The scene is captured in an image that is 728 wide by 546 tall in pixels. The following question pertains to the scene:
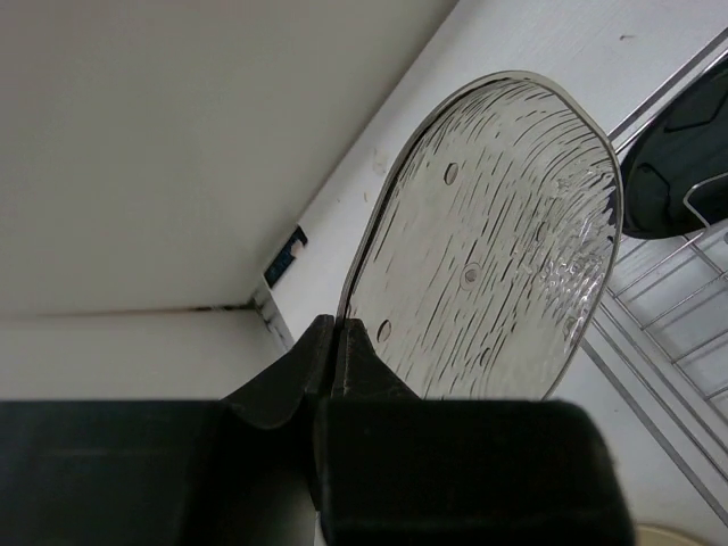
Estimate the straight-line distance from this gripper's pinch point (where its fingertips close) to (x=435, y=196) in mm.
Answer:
57

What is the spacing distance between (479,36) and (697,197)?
28.0 cm

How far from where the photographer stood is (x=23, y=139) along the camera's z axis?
368 mm

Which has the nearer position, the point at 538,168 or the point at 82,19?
the point at 538,168

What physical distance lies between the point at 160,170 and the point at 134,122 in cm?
6.3

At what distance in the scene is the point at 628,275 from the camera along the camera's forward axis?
36.1cm

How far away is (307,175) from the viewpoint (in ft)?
1.896

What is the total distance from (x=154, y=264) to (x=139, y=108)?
227 millimetres

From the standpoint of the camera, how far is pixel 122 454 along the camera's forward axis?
0.104 ft

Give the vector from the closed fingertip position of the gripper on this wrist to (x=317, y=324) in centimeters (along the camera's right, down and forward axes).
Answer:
(-0.6, -0.3, -1.7)

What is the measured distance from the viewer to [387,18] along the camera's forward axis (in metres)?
0.449

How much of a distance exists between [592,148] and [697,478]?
297mm

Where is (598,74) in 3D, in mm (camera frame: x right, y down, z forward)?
(207, -172, 375)

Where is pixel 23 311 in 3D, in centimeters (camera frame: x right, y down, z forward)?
(-39.2, 4.0, 52.1)

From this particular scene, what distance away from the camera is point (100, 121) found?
0.387 m

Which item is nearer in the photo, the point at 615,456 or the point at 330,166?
the point at 615,456

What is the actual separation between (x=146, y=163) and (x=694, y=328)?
501 mm

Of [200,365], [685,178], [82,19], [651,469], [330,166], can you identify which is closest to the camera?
[685,178]

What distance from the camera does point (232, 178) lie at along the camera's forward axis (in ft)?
1.700

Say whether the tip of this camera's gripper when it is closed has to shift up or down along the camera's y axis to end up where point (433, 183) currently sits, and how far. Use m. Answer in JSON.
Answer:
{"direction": "up", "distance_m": 0.049}

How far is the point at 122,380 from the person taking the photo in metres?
0.554

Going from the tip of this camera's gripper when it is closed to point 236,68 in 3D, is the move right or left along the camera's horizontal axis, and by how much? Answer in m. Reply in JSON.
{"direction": "left", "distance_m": 0.105}

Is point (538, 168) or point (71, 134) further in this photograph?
point (71, 134)

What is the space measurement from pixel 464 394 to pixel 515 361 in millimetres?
29

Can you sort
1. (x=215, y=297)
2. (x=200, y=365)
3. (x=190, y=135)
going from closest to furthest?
1. (x=190, y=135)
2. (x=200, y=365)
3. (x=215, y=297)

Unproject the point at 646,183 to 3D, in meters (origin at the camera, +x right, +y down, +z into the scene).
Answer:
(0.167, -0.054, 0.253)

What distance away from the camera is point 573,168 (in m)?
0.186
